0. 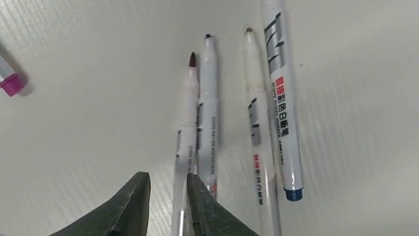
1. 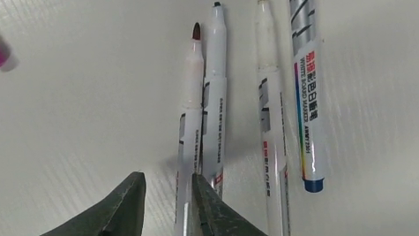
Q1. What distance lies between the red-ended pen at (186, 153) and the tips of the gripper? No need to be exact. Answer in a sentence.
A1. The gap is 2 cm.

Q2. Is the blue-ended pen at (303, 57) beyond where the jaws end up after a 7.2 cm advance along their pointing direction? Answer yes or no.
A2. No.

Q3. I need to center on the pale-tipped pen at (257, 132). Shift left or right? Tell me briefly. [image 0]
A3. Right for the pale-tipped pen at (257, 132).

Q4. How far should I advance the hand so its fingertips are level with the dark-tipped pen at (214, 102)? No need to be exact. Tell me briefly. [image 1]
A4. 3 cm in the pointing direction.

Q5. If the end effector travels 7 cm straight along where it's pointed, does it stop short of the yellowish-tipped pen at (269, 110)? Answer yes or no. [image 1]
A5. No.

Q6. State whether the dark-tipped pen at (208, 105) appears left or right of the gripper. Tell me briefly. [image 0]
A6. Right, that's it.

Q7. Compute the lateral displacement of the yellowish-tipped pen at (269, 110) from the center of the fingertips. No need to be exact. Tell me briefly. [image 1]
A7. Should be 4 cm to the right.

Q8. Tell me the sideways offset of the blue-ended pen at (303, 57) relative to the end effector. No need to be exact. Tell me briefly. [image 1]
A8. Probably 5 cm to the right.

